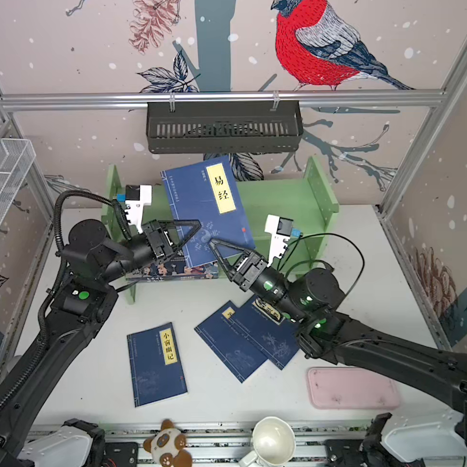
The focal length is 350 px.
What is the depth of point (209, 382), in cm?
85.3
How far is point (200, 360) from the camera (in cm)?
88.6
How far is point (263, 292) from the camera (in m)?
0.60
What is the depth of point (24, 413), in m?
0.42
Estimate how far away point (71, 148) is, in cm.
108.1
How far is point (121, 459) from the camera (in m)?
0.74
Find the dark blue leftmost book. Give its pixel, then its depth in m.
(157, 370), 0.865 m
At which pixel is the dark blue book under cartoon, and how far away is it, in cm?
(226, 331), 92.8 cm
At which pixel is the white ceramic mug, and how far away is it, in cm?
(274, 440), 75.8 cm
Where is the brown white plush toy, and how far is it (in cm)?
(167, 447), 73.6 cm
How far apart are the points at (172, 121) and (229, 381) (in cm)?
69.3
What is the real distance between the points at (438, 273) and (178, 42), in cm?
94.4
